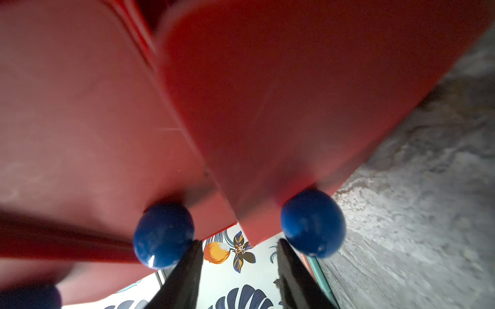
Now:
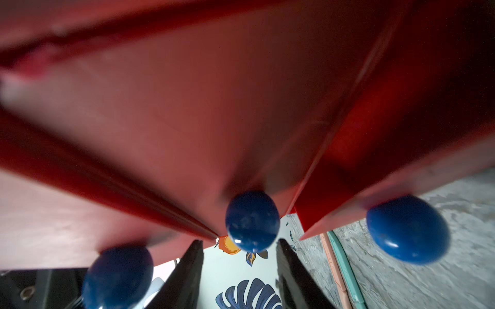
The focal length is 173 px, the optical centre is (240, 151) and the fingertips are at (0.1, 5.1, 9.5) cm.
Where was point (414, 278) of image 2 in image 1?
[353, 259]
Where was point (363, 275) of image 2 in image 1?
[325, 264]
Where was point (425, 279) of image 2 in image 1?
[359, 258]
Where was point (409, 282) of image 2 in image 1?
[351, 264]
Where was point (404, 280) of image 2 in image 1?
[348, 262]
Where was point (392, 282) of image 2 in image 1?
[342, 266]
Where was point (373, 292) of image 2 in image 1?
[334, 280]
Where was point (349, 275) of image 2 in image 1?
[315, 267]
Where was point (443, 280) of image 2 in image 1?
[369, 256]
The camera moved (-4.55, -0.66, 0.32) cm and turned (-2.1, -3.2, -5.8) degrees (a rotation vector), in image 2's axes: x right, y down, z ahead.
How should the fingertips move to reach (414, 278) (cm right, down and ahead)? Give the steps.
Same point in image 1: (353, 259)
Lens distortion: small
Without the rotation = (353, 259) rotated by (2.1, 3.2, 5.8) degrees = (353, 266)
Disparity in x = 353 - 414 = -61 px
Pixels from centre = 353 - 240 = 113 px
Depth = (focal length * move right - pixels from centre * move ahead) / disparity = (173 * (-4.55) - 113 * 0.32) / (-61) = (-787.15 - 36.16) / (-61) = -823.31 / (-61) = 13.5 cm
Right of the camera: about 13.6 cm
Down from the camera: about 9.3 cm
From the fingertips = (right, down, depth) - fingertips = (13.6, 9.3, 13.5) - (0.1, 5.1, 9.5) = (13.5, 4.2, 4.0) cm
If I closed now, would that point be between the fingertips? no
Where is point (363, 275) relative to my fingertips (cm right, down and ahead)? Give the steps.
Same point in image 1: (325, 264)
Lens distortion: small
Without the rotation = (325, 264) rotated by (2.1, 3.2, 5.8) degrees = (323, 267)
Disparity in x = 323 - 363 = -40 px
Pixels from centre = 323 - 240 = 83 px
Depth = (focal length * move right - pixels from centre * move ahead) / disparity = (173 * (-4.55) - 83 * 0.32) / (-40) = (-787.15 - 26.56) / (-40) = -813.71 / (-40) = 20.3 cm
Right of the camera: about 14.5 cm
Down from the camera: about 13.6 cm
From the fingertips = (right, down, depth) - fingertips = (14.5, 13.6, 20.3) - (0.1, 5.1, 9.5) = (14.4, 8.5, 10.8) cm
If I closed now, would that point be between the fingertips? no
